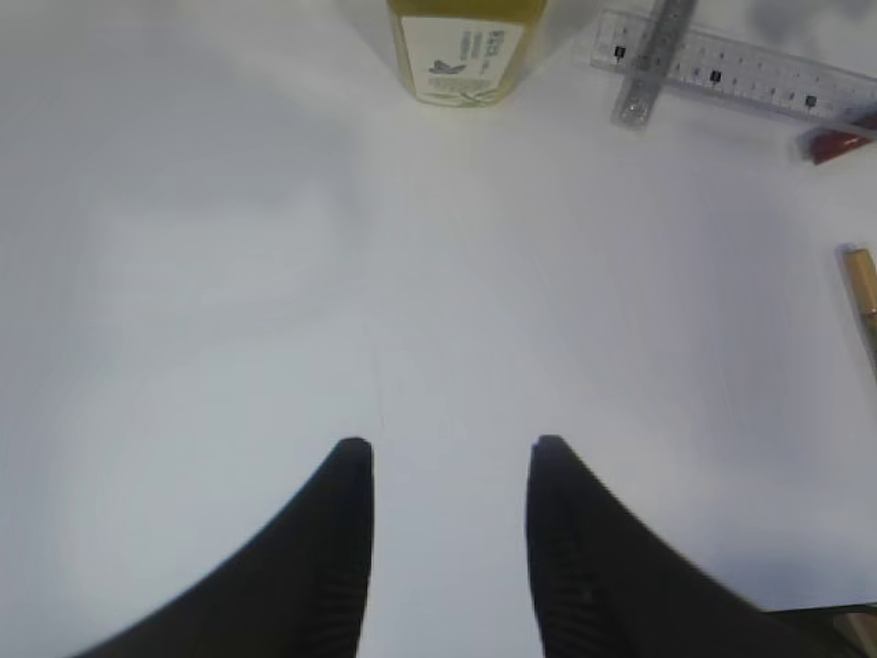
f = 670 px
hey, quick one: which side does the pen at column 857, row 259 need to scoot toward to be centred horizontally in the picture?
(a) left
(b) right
a
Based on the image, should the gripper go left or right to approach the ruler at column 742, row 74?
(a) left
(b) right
b
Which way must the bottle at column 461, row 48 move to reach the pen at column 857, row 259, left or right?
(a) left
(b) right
b
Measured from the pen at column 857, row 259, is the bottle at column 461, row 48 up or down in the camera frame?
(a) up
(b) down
a
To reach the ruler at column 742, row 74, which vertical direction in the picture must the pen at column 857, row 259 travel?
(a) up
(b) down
a
